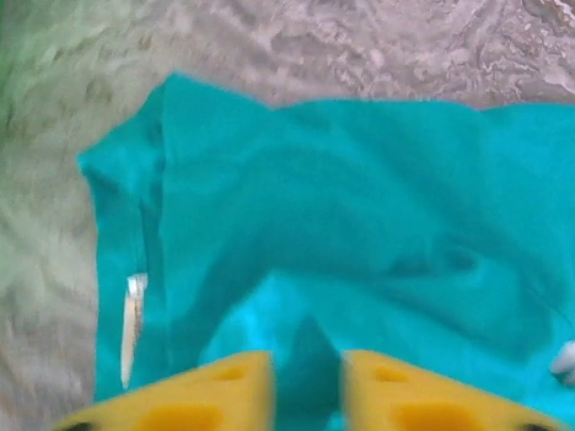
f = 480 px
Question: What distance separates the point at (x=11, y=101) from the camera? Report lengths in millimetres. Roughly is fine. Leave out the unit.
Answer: 247

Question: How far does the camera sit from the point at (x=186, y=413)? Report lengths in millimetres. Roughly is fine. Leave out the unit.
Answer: 74

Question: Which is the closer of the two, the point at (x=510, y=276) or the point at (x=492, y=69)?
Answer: point at (x=510, y=276)

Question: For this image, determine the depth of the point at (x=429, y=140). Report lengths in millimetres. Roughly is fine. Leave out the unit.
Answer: 220

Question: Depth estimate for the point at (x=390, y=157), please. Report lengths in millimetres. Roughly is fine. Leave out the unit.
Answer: 220

